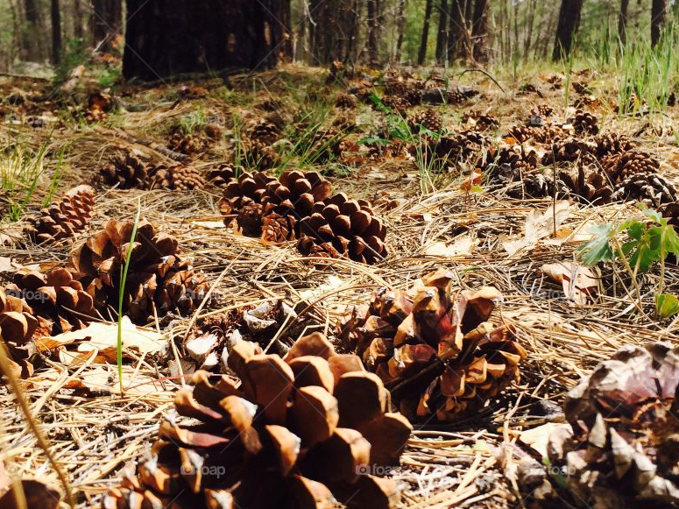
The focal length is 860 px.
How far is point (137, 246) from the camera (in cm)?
44.2
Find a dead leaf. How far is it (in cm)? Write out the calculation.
Pixel: (109, 339)
Edge pixels: (38, 340), (167, 340)
Span in pixels = 167 - 38 = 129 px
True span ~ 6.1 cm
Distance from the camera = focal length * true span / span in pixels = 860 * 6.1 / 129 = 40.7 cm
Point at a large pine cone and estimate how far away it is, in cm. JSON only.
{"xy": [260, 464], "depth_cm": 26.6}
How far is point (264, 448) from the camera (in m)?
0.265
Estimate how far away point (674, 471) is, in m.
0.278
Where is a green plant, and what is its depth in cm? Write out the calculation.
Pixel: (123, 294)
Edge pixels: (120, 391), (137, 198)
Span in pixels = sqrt((137 - 120)**2 + (391 - 198)**2) = 194 px
True span ~ 8.2 cm
Distance from the camera = focal length * true span / span in pixels = 860 * 8.2 / 194 = 36.4 cm
